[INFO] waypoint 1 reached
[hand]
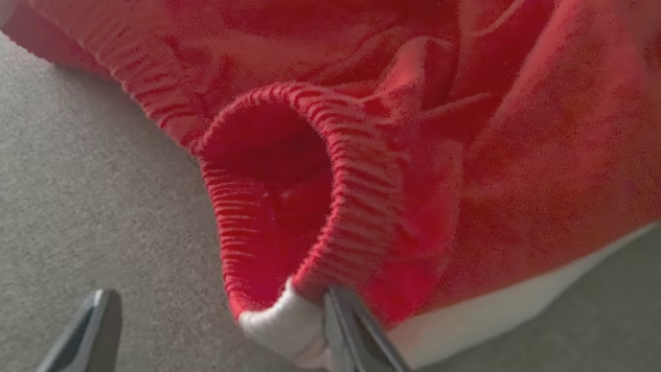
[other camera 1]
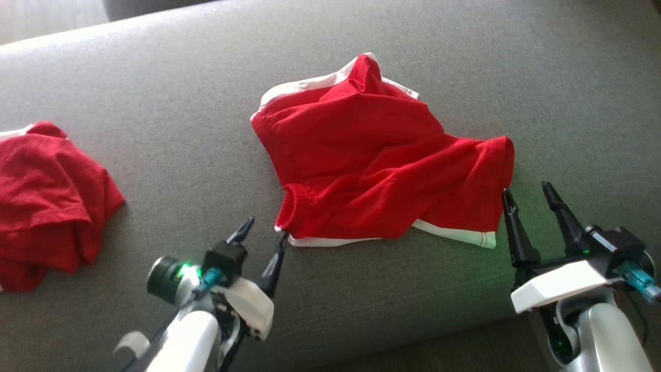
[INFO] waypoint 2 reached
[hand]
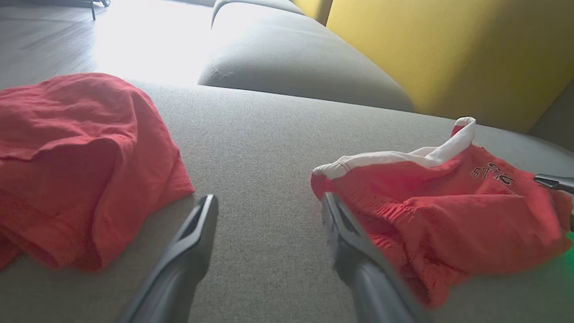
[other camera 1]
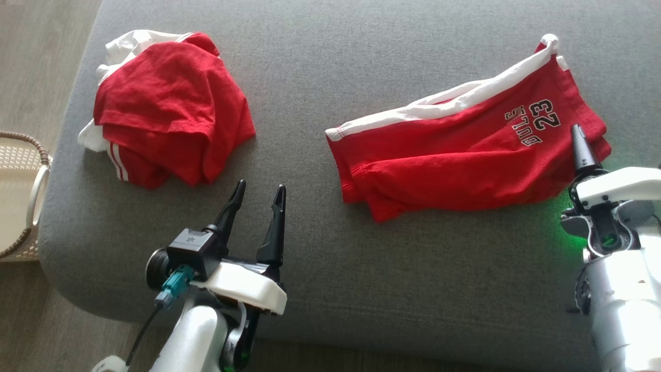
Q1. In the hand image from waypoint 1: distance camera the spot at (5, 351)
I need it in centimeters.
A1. approximately 10.9 cm

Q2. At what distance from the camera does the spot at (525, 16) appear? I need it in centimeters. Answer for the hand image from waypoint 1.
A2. approximately 18.5 cm

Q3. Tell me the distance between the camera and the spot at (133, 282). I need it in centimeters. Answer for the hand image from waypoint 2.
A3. approximately 15.2 cm

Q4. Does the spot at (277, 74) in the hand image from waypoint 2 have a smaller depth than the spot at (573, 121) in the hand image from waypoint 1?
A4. nope

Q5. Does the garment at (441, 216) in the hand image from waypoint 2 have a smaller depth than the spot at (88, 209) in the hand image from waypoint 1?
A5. nope

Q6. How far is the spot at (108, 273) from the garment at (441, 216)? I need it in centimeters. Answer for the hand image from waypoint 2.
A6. approximately 21.9 cm

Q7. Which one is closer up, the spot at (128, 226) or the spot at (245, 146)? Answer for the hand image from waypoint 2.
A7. the spot at (128, 226)

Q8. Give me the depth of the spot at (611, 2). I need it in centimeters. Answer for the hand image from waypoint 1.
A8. approximately 17.8 cm

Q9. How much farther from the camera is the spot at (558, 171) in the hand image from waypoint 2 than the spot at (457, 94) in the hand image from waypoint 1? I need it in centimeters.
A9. 25.3 cm

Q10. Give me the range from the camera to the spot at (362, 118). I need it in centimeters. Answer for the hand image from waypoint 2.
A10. approximately 42.3 cm

